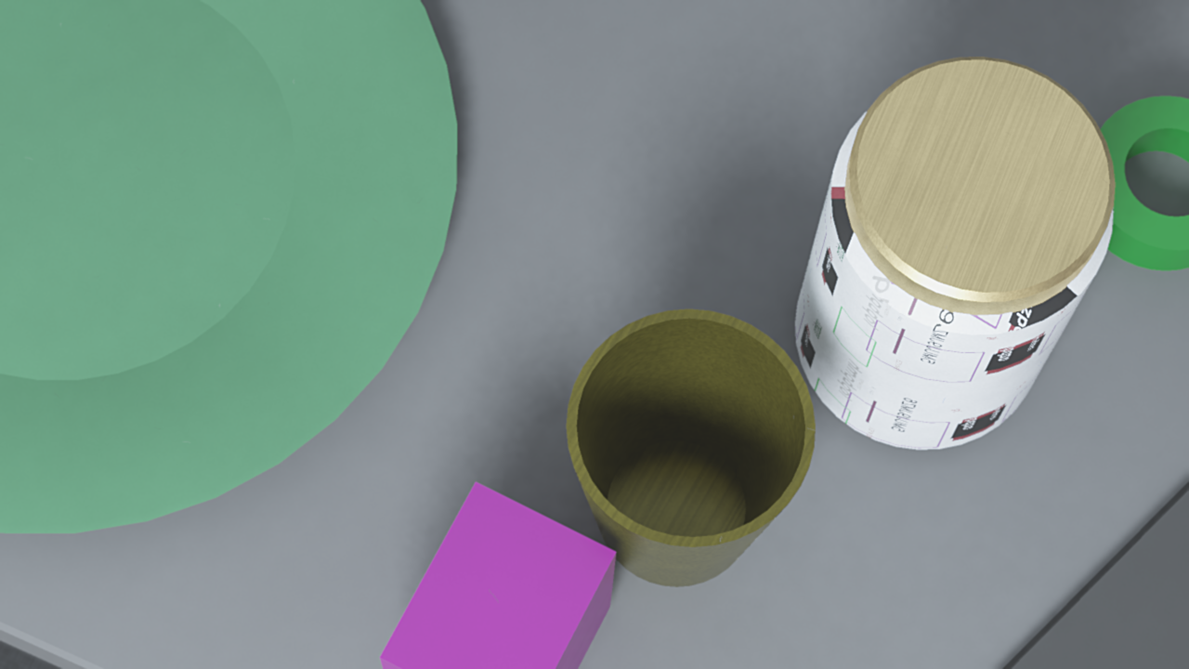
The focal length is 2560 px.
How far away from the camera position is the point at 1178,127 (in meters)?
0.854

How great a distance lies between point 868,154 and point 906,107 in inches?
0.73

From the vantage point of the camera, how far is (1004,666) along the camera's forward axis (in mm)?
804

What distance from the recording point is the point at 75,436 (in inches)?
32.27

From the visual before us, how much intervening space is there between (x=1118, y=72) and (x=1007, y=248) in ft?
0.637

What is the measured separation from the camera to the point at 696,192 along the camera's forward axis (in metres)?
0.863

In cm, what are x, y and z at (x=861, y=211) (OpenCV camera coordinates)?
(7.5, -3.4, 71.5)

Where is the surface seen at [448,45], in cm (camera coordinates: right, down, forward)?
(-5.0, -10.0, 88.0)

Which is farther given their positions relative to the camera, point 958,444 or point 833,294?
point 958,444

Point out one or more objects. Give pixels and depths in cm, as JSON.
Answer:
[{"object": "jar", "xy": [952, 250], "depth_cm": 71.1}]

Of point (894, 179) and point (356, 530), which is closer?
point (894, 179)

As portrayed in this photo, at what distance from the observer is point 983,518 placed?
0.827 metres

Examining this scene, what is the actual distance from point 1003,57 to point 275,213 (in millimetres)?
255

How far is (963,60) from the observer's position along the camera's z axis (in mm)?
731

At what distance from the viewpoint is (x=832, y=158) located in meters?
0.869

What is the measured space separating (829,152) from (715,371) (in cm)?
12.3

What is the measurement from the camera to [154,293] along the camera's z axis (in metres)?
0.843

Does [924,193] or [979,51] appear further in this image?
[979,51]
